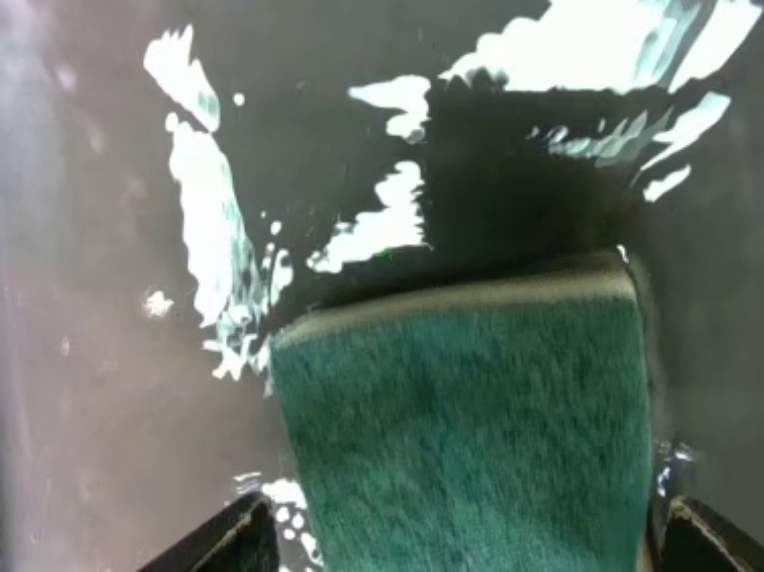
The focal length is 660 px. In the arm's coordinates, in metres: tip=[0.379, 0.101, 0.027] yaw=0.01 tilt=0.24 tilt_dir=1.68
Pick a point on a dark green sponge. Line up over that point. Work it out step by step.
Dark green sponge: pixel (461, 391)
Where the gripper would land: (466, 522)
Error right in the image ~ -0.001 m
Error up in the image ~ 0.021 m
Image right, in the arm's axes = (cos(yaw), sin(yaw)) = (cos(0.01), sin(0.01)) = (1.000, 0.010)
Image up, in the arm's axes = (-sin(yaw), cos(yaw)) = (-0.010, 1.000)
Move = error right * image right + error up * image up = -0.001 * (1.000, 0.010) + 0.021 * (-0.010, 1.000) = (-0.001, 0.021) m
Goal = tip + move = (0.379, 0.101) + (-0.001, 0.021) = (0.378, 0.122) m
Distance to move = sqrt((-0.001)**2 + 0.021**2) = 0.021 m
Lined up to begin with (within 0.02 m)? 0.021 >= 0.02, so no
